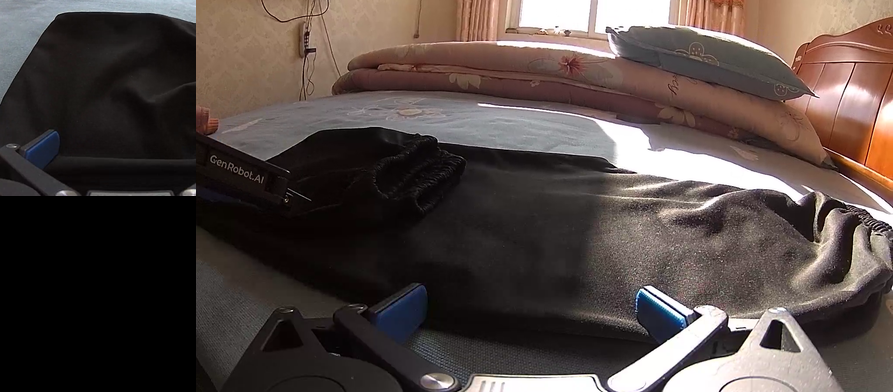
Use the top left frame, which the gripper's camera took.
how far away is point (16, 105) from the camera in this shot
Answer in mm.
The camera is 174 millimetres from point (16, 105).
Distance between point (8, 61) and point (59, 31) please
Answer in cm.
Approximately 7.1 centimetres.
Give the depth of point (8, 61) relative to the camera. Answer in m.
0.240 metres, roughly.
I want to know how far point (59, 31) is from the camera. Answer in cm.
24.6 centimetres from the camera.
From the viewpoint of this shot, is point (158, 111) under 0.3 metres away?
yes
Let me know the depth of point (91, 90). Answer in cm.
Depth: 18.6 centimetres.
